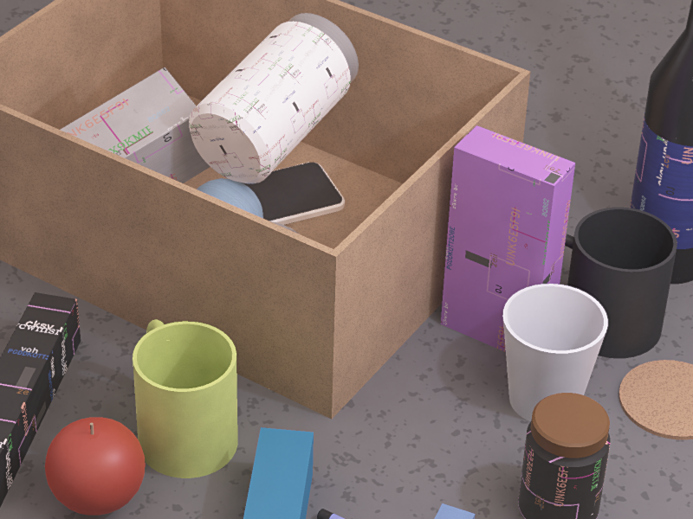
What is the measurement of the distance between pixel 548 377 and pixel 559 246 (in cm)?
11.2

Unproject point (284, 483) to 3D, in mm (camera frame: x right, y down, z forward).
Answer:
(-46, 166, 1384)

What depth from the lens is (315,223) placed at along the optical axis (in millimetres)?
1690

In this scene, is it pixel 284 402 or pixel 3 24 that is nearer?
pixel 284 402

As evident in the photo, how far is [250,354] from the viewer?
151.6 cm

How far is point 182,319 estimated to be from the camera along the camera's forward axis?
60.73 inches

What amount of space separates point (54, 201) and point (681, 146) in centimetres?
52.2

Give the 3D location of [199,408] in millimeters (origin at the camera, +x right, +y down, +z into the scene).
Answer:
(-110, 112, 1404)

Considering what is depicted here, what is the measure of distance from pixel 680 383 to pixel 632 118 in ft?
1.246

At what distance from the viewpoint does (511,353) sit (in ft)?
4.822

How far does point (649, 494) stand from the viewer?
1448mm

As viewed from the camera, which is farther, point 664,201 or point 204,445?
point 664,201

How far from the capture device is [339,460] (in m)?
1.468

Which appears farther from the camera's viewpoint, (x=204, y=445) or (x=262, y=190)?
(x=262, y=190)

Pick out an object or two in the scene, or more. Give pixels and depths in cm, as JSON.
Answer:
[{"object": "mug", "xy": [624, 289], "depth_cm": 151.8}, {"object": "cup", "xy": [551, 329], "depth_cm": 152.0}]

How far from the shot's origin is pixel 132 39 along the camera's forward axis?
1775 mm

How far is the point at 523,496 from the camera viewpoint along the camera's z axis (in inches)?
55.49

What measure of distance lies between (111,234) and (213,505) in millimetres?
251
